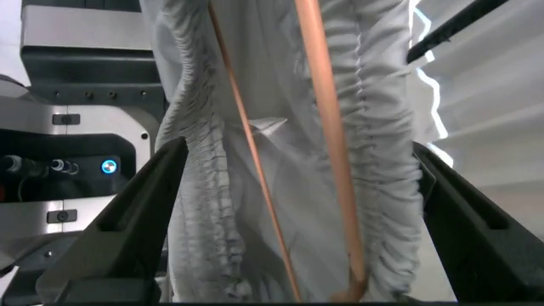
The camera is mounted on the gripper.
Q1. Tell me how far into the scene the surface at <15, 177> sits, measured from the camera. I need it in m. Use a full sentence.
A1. From the viewpoint of this photo, the surface at <15, 177> is 0.273 m away.

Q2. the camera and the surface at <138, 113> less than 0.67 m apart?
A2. Yes.

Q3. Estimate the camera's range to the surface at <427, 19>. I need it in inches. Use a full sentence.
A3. The camera sees the surface at <427, 19> at a depth of 59.3 in.

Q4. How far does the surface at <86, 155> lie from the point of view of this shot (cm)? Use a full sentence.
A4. The surface at <86, 155> sits 31.4 cm from the camera.

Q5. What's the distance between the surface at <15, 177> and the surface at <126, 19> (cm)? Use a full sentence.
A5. Measured point to point, the surface at <15, 177> and the surface at <126, 19> are 20.9 cm apart.

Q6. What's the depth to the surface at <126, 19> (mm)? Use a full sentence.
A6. The distance between the lens and the surface at <126, 19> is 327 mm.

